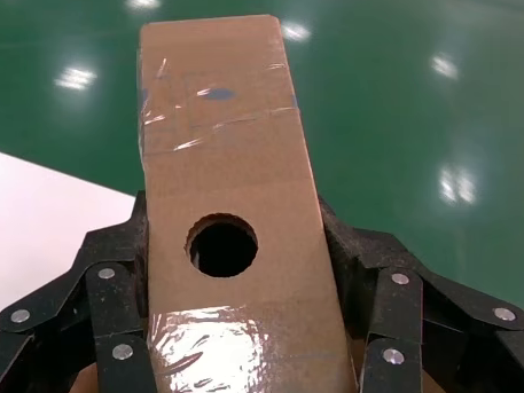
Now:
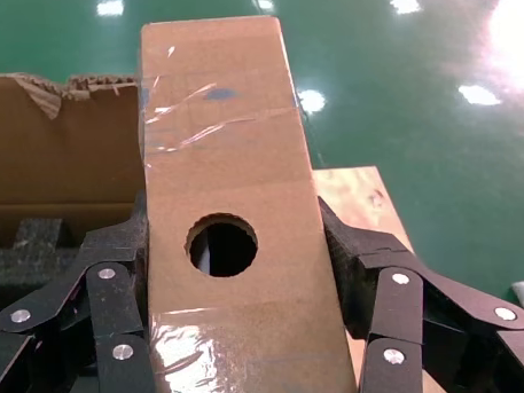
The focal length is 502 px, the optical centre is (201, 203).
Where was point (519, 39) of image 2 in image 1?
out of view
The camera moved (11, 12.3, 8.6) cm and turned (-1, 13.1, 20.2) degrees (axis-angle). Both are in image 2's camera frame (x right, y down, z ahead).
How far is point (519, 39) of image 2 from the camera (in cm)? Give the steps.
Same point in image 1: out of view, so can't triangulate
Estimated depth ≈ 171.8 cm
